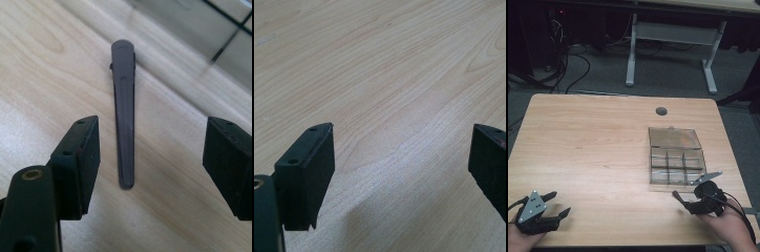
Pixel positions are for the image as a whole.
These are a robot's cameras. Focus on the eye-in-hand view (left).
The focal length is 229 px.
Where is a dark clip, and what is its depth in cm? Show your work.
Pixel: (123, 112)
Edge pixels: (122, 40), (122, 188)
Apparent size = 188 - 40 = 148 px
Physical size ≈ 7.8 cm
Distance from the camera = focal length * physical size / apparent size = 229 * 7.8 / 148 = 12.1 cm
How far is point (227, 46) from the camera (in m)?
0.106
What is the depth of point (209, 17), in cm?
9.4
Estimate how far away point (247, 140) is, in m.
0.080
